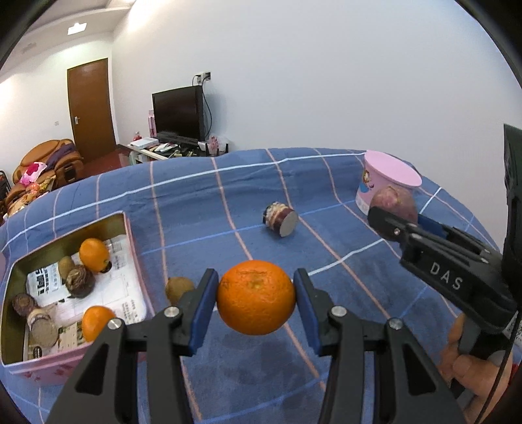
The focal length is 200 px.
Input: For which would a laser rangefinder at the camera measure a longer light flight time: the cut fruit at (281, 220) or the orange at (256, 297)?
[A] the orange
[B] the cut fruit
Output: [B]
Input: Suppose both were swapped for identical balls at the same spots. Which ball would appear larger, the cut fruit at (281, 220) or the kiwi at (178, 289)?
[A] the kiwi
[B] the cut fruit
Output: [A]
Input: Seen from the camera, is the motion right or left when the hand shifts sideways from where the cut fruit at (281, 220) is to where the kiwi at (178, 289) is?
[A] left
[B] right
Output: [A]
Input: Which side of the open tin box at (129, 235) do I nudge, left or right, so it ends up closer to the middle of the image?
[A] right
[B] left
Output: [B]
